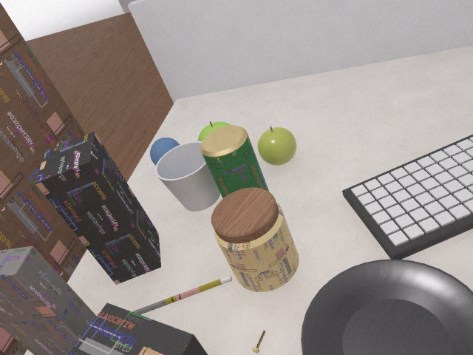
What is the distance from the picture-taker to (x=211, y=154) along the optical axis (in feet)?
1.84

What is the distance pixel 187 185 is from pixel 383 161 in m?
0.28

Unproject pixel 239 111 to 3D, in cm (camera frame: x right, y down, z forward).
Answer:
(0.5, -13.1, 87.2)

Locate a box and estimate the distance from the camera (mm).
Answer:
[100, 207], 533 mm

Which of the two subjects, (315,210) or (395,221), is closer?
(395,221)

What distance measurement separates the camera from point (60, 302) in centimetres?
48.9

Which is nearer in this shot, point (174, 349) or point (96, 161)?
point (174, 349)

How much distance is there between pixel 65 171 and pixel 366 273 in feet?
1.15

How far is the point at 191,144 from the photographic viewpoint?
27.02 inches

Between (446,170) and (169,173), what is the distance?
39.2 centimetres

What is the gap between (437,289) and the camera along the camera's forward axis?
440 mm

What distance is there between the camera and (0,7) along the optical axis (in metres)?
0.96

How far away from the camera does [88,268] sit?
65.7 centimetres

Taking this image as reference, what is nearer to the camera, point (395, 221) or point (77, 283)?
point (395, 221)

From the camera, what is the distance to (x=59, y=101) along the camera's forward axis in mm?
1099

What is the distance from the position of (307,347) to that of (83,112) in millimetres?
3259

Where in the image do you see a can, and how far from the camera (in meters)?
[232, 160], 0.562 meters

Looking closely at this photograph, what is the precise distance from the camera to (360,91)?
0.79 meters

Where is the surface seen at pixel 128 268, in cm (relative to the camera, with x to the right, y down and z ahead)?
(-14.6, 12.4, 59.9)
